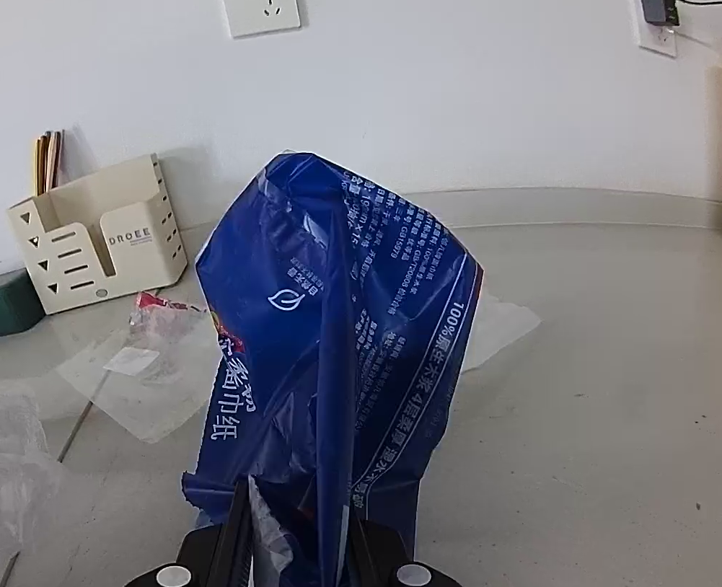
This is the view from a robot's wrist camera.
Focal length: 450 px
Let me know whether point <148, 176> is farther from the camera than 21 cm. Format: JSON
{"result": true}
is point <161, 105> behind point <656, 427> depth-wise
Format: JSON
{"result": true}
What's the spatial distance between point <480, 310> and point <340, 457>? Use cm. Format: JSON
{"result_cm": 32.2}
Who is nearer to the camera, point <480, 310> or point <340, 457>? Format: JSON
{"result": "point <340, 457>"}
Point <126, 290> is it farther from camera than point <586, 174>? Format: JSON
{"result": false}
Find the real distance, not the image one, between point <126, 290> and point <586, 174>. Use cm. Format: JSON
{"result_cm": 66.5}
